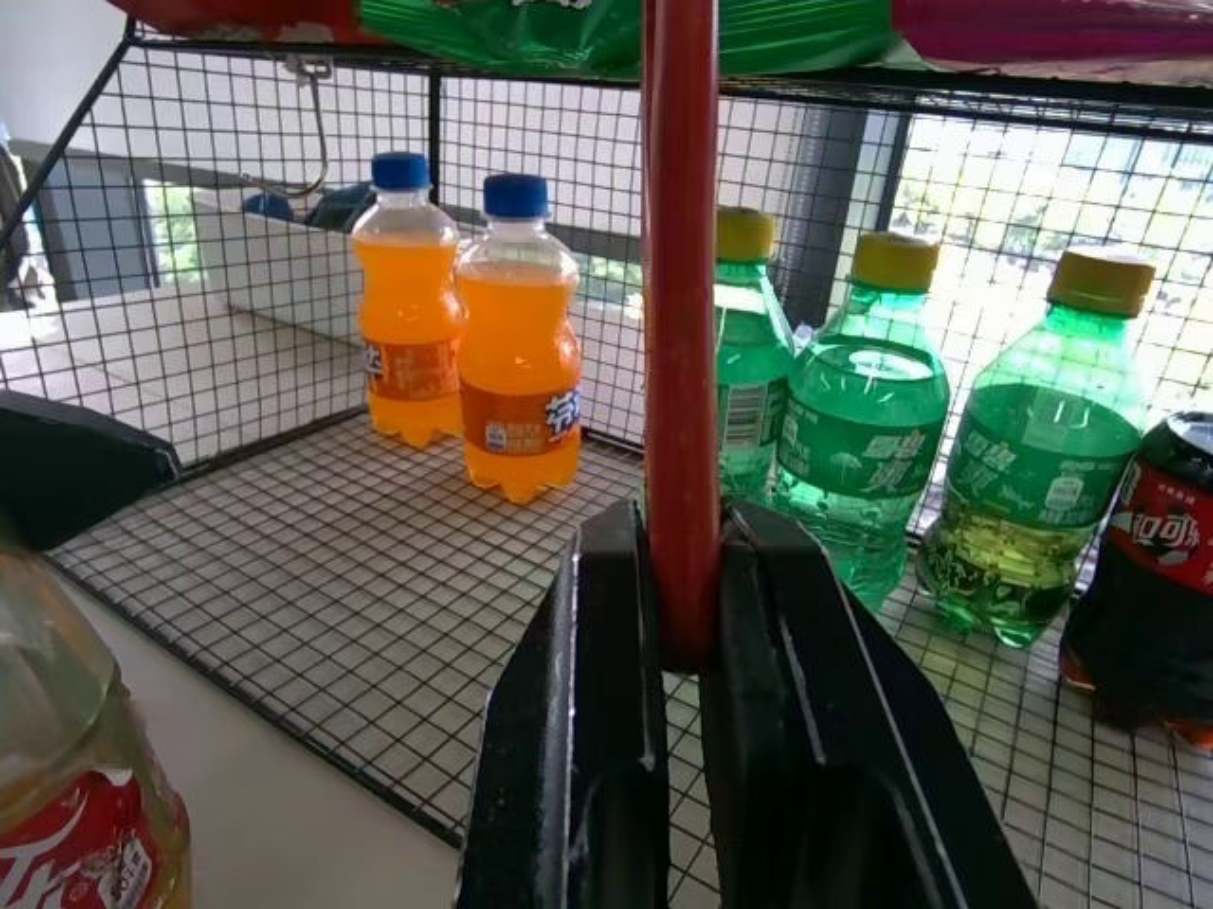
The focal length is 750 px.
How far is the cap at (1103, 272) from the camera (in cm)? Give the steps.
Real size ≈ 2.3 cm
Opposite edges: (1095, 310), (1109, 247)
Size in pixels = √((1109 − 1095)² + (310 − 247)²) = 65 px
Distance from the camera = focal length × real size / size in pixels = 750 × 2.3 / 65 = 26.5 cm
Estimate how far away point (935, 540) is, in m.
0.32
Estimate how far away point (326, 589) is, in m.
0.32
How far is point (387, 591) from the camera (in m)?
0.32
